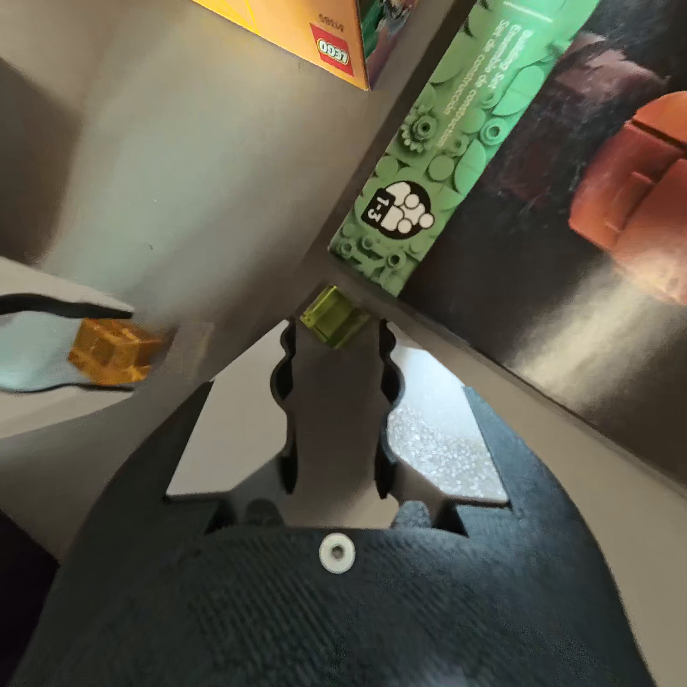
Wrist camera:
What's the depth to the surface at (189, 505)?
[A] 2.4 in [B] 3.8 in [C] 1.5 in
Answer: A
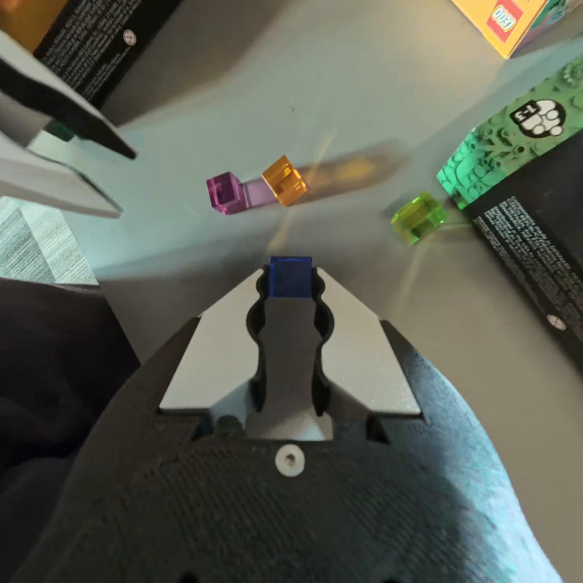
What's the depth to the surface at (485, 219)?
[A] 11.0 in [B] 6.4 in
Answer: B
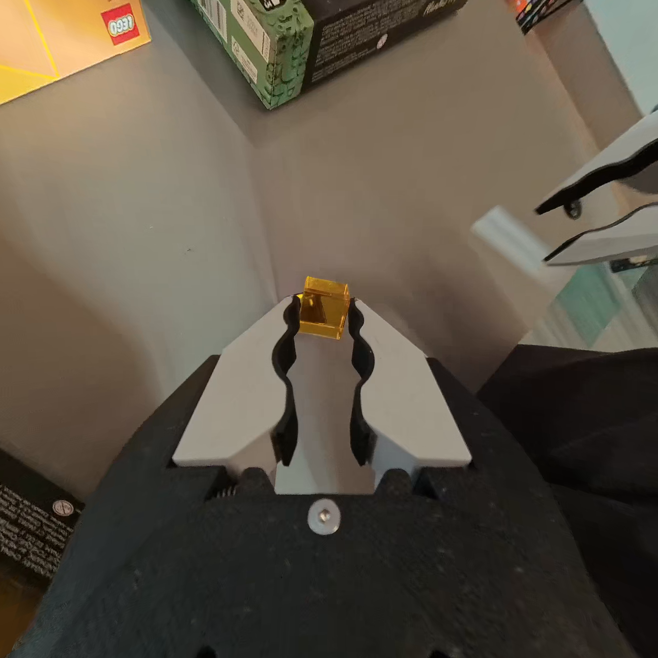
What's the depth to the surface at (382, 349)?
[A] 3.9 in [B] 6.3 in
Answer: A
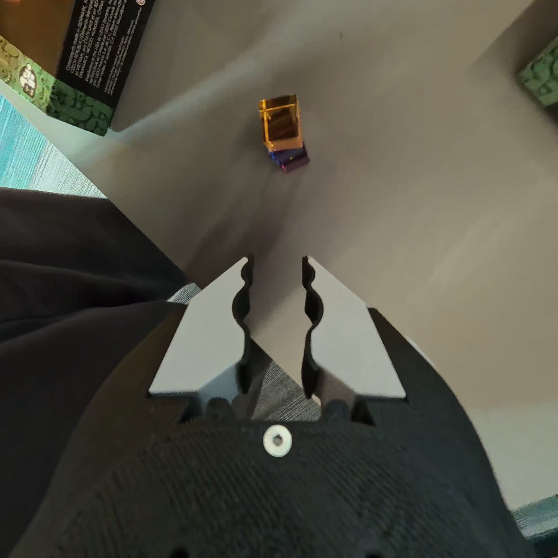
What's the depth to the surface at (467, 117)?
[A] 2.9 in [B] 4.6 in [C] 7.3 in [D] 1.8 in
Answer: C
